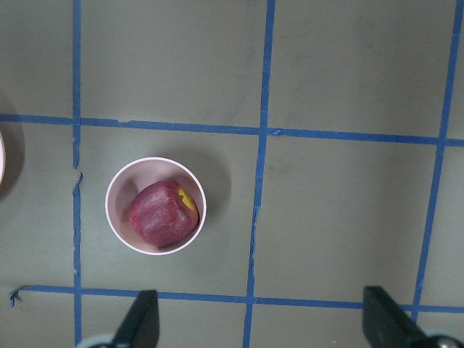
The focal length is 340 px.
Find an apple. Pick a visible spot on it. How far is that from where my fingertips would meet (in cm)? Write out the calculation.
Where the fingertips would meet: at (258, 296), depth ≈ 16.0 cm
Apple: at (163, 212), depth ≈ 38.5 cm
Forward = object depth - fingertip depth = 38.5 - 16.0 = 22.5 cm
Right of the fingertips ≈ -9.2 cm
Down from the fingertips ≈ -1.6 cm
Total distance = √(forward² + right² + down²) = √(22.5² + (-9.2)² + (-1.6)²) = 24.4 cm
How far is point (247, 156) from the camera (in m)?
0.440
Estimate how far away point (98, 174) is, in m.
0.445
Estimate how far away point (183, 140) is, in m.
0.437
